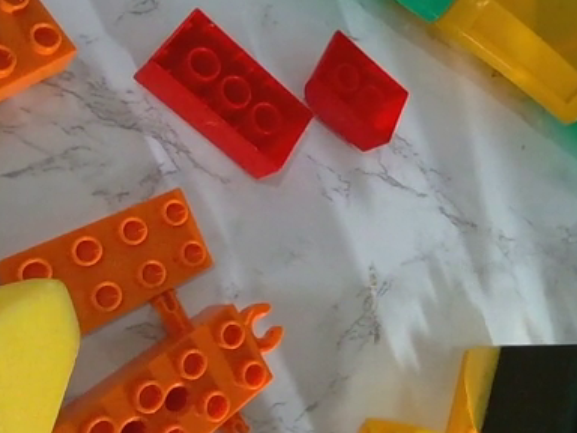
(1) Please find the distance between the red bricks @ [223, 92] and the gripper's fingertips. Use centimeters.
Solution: 14.6 centimeters
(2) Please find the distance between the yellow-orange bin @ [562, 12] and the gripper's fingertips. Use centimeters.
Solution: 35.3 centimeters
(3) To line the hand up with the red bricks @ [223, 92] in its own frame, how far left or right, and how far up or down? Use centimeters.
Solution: 5.6 centimeters left; 2.5 centimeters down
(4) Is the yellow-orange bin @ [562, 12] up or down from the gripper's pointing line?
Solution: down
